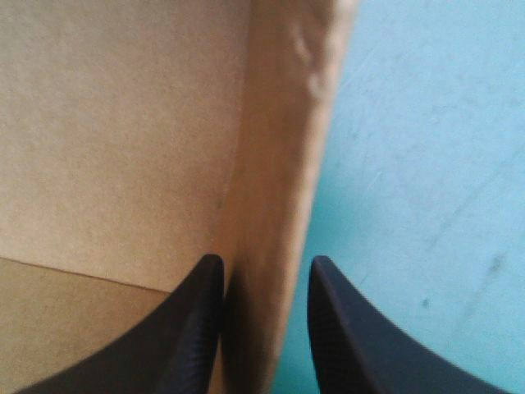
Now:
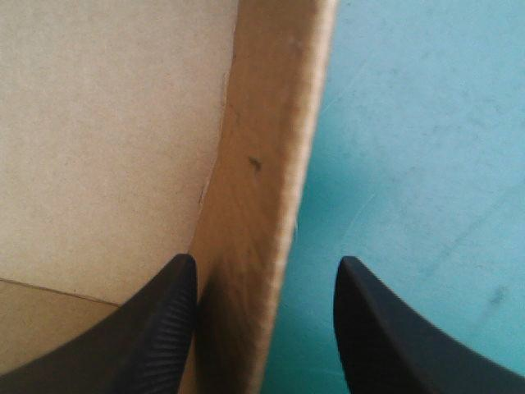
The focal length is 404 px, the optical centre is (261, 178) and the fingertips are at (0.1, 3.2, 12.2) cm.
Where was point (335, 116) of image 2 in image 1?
[344, 101]
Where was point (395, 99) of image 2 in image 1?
[398, 83]
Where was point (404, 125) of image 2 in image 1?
[406, 107]
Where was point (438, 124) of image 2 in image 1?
[436, 104]
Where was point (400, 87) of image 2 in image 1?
[402, 72]
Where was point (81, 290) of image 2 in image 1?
[111, 276]
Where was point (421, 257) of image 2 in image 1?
[424, 228]
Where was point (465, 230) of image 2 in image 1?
[464, 201]
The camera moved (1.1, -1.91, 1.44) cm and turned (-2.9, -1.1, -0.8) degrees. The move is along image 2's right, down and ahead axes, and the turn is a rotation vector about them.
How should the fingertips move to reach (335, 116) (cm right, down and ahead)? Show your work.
Match in image 1: (344, 101)
Lens distortion: small
Corrected for the turn = (344, 101) rotated by (2.9, 1.1, 0.8) degrees = (354, 80)
Disparity in y = 80 - 116 = -36 px
Pixels from centre = 80 - 178 = -98 px
Depth = (focal length * move down - pixels from centre * move ahead) / disparity = (404 * (-1.91) - (-98) * 1.44) / (-36) = (-771.64 - (-141.12)) / (-36) = -630.52 / (-36) = 17.5 cm
Right of the camera = (x - centre x) * depth / focal length = (335 - 261) * 17.5 / 404 = 3.2 cm
Down from the camera = (y - centre y) * depth / focal length = (116 - 178) * 17.5 / 404 = -2.7 cm
From the fingertips = (right, down, depth) - fingertips = (3.2, -2.7, 17.5) - (0.1, 3.2, 12.2) = (3.1, -5.9, 5.3) cm
Between the fingers? no
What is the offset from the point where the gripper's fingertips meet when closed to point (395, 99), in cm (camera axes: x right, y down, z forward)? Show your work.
Match in image 1: (398, 83)
Lens distortion: small
Corrected for the turn = (398, 83) rotated by (2.9, 1.1, 0.8) degrees = (410, 62)
Disparity in y = 62 - 99 = -37 px
Pixels from centre = 62 - 178 = -116 px
Depth = (focal length * move down - pixels from centre * move ahead) / disparity = (404 * (-1.91) - (-116) * 1.44) / (-37) = (-771.64 - (-167.04)) / (-37) = -604.6 / (-37) = 16.3 cm
Right of the camera = (x - centre x) * depth / focal length = (395 - 261) * 16.3 / 404 = 5.4 cm
Down from the camera = (y - centre y) * depth / focal length = (99 - 178) * 16.3 / 404 = -3.2 cm
From the fingertips = (right, down, depth) - fingertips = (5.4, -3.2, 16.3) - (0.1, 3.2, 12.2) = (5.3, -6.4, 4.1) cm
Between the fingers? no
